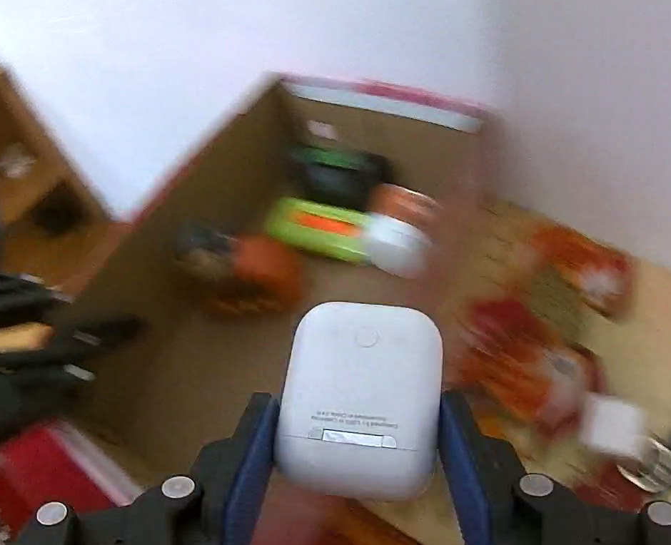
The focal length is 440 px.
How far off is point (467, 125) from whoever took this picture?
Approx. 0.26 meters
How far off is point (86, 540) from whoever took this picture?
Approx. 0.06 meters
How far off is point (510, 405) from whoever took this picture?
Approx. 0.24 meters
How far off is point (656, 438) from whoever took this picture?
Approx. 0.20 meters
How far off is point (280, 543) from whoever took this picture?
Approx. 0.19 meters
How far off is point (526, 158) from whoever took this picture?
Approx. 0.27 meters
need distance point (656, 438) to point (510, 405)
Approx. 0.10 meters
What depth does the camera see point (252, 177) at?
Approx. 0.33 meters
